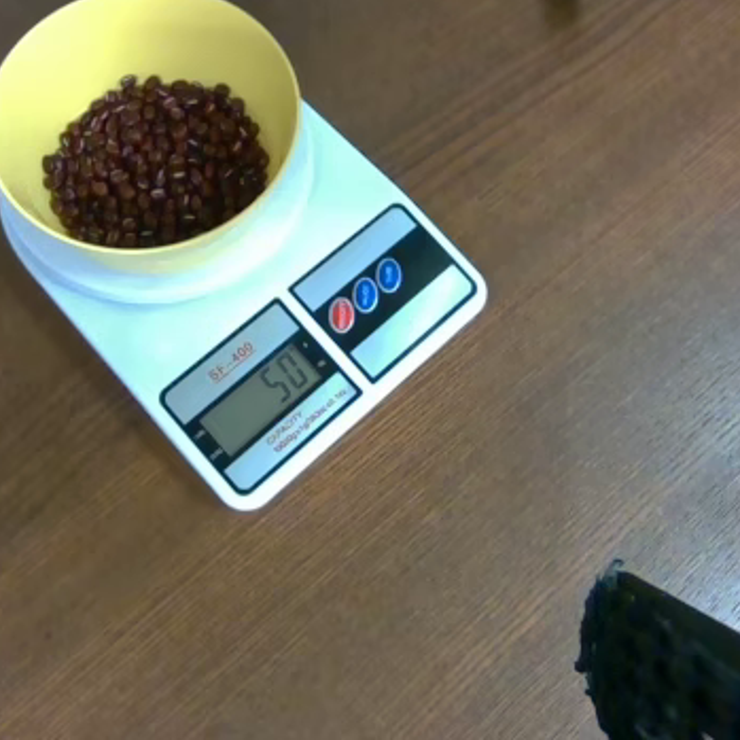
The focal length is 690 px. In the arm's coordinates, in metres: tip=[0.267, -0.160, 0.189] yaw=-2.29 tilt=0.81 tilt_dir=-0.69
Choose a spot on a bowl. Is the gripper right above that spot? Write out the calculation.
Bowl: at (20, 83)
Where the gripper would land: (282, 608)
Gap right in the picture ≈ -0.103 m
Gap up in the picture ≈ 0.194 m
Picture right, in the arm's axes = (cos(yaw), sin(yaw)) = (cos(-2.29), sin(-2.29)) = (-0.659, -0.752)
Picture up, in the arm's axes = (-sin(yaw), cos(yaw)) = (0.752, -0.659)
Move = gap right × picture right + gap up × picture up = -0.103 × (-0.659, -0.752) + 0.194 × (0.752, -0.659) = (0.214, -0.050) m
Goal = tip + move = (0.267, -0.160) + (0.214, -0.050) = (0.481, -0.210) m
Distance to move = √(0.214² + (-0.050)²) = 0.220 m
Lined up (within 0.02 m)? 0.220 ≥ 0.02, so no
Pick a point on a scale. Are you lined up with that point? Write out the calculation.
Scale: at (412, 338)
Where the gripper would land: (282, 608)
Gap right in the picture ≈ 0.057 m
Gap up in the picture ≈ 0.112 m
Picture right, in the arm's axes = (cos(yaw), sin(yaw)) = (cos(-2.29), sin(-2.29)) = (-0.659, -0.752)
Picture up, in the arm's axes = (-sin(yaw), cos(yaw)) = (0.752, -0.659)
Move = gap right × picture right + gap up × picture up = 0.057 × (-0.659, -0.752) + 0.112 × (0.752, -0.659) = (0.047, -0.117) m
Goal = tip + move = (0.267, -0.160) + (0.047, -0.117) = (0.314, -0.277) m
Distance to move = √(0.047² + (-0.117)²) = 0.126 m
Lined up (within 0.02 m)? 0.126 ≥ 0.02, so no
